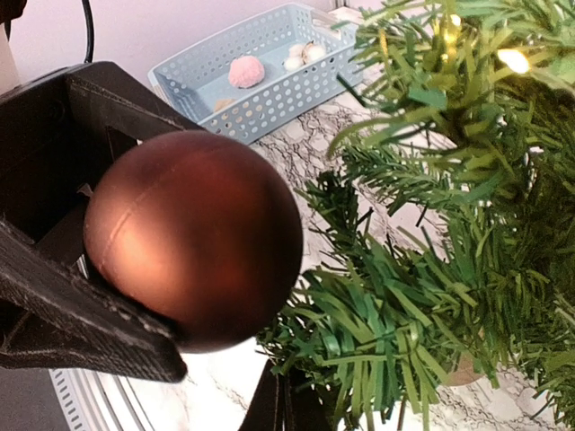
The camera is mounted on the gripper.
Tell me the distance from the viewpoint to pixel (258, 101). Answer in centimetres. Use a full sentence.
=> Seen from the camera, pixel (258, 101) lies at a depth of 37.2 centimetres.
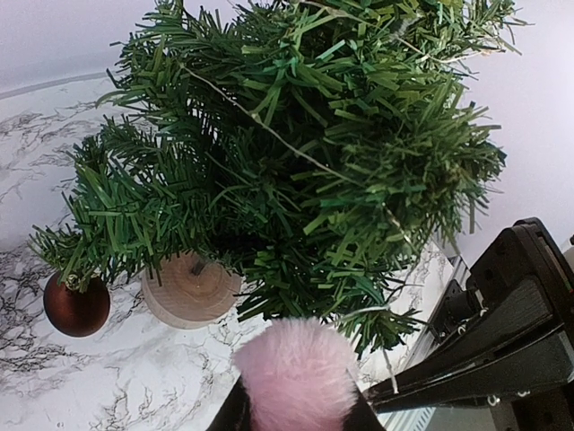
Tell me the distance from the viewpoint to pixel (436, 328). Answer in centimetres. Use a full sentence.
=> Seen from the camera, pixel (436, 328) lies at a depth of 54.2 centimetres.
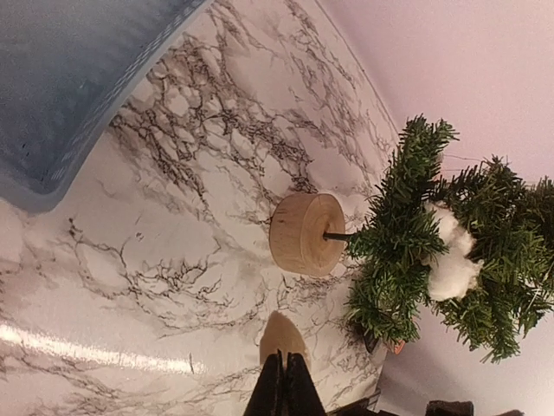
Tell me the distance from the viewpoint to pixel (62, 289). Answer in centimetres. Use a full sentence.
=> Seen from the camera, pixel (62, 289) lies at a depth of 18.4 centimetres.
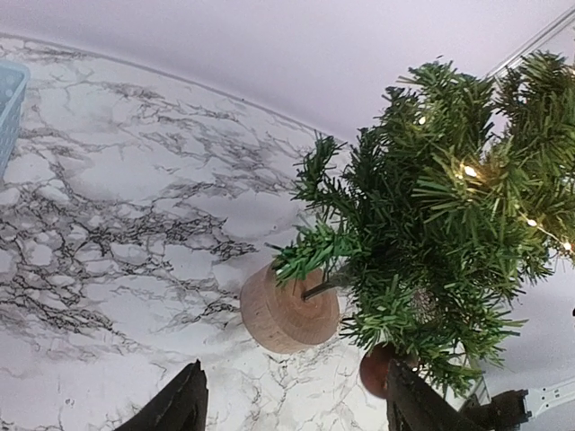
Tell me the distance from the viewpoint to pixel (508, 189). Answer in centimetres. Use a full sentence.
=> Seen from the camera, pixel (508, 189) lies at a depth of 13.7 centimetres.
